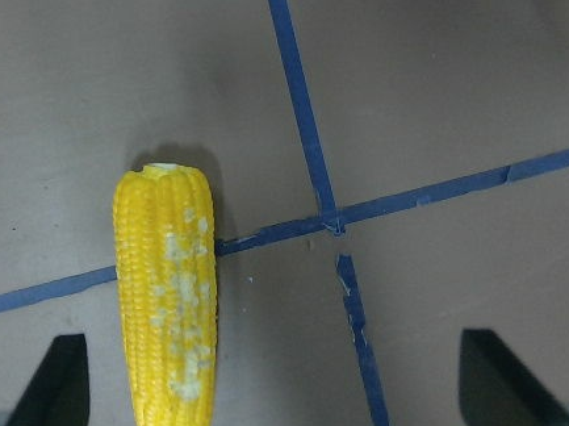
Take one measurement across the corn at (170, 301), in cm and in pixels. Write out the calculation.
True size ≈ 5.2 cm
Endpoints: (119, 304), (215, 300)
Size in pixels = √((215 − 119)² + (304 − 300)²) = 96 px
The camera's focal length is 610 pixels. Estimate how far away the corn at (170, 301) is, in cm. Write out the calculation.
Distance from the camera = focal length × true size ÷ size in pixels = 610 × 5.2 ÷ 96 = 33.0 cm
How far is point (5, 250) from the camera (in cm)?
36.0
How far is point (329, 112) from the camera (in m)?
0.353
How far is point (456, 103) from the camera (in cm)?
35.3
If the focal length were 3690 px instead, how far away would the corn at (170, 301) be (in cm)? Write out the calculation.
Distance from the camera = focal length × true size ÷ size in pixels = 3690 × 5.2 ÷ 96 = 199.9 cm
